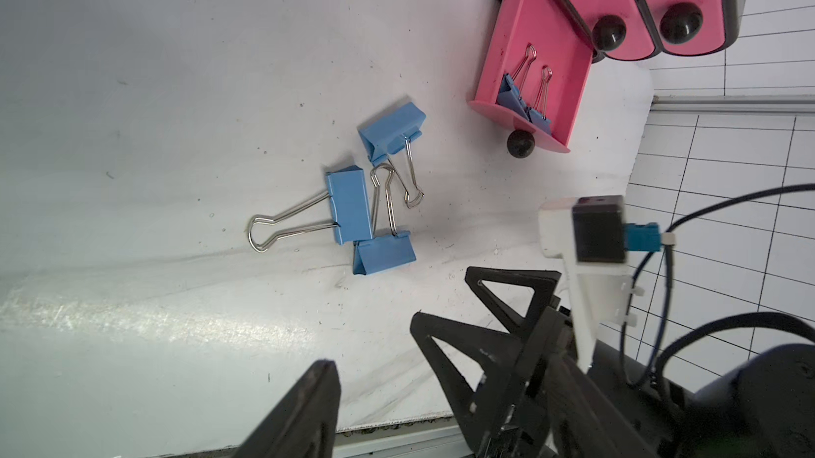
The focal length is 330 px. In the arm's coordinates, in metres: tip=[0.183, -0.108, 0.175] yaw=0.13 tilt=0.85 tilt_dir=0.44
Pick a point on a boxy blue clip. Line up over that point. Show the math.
Boxy blue clip: pixel (346, 191)
Going straight down, the gripper lands at: (235, 227)
Offset right in the picture: about 0.069 m
Offset up in the picture: about 0.010 m
Picture right, in the arm's axes = (cos(yaw), sin(yaw)) = (cos(0.13), sin(0.13)) = (0.992, 0.130)
Picture up, in the arm's axes = (-sin(yaw), cos(yaw)) = (-0.130, 0.992)
Move = offset right * picture right + offset up * picture up = 0.069 * (0.992, 0.130) + 0.010 * (-0.130, 0.992) = (0.067, 0.019) m
New position = tip + move = (0.183, -0.108) + (0.067, 0.019) = (0.250, -0.089) m
Length of the move = sqrt(0.067^2 + 0.019^2) = 0.070 m
Lined up before moving (within 0.02 m)? 0.070 >= 0.02, so no
